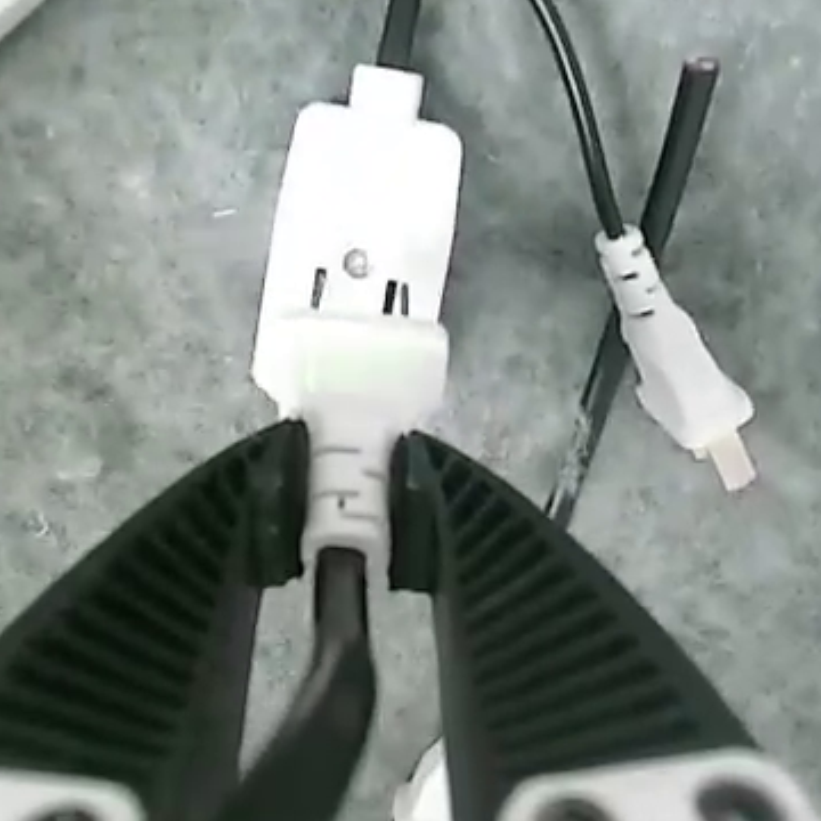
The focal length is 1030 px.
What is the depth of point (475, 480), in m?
0.122
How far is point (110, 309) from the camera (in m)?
0.190
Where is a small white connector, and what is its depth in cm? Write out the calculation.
Pixel: (685, 388)
Edges: (598, 253), (748, 481)
Span in pixels = √((748 - 598)² + (481 - 253)²) = 273 px
Real span ≈ 5.1 cm
Distance from the camera = focal length × real span / span in pixels = 1030 × 5.1 / 273 = 19.2 cm
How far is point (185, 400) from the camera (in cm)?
19.4
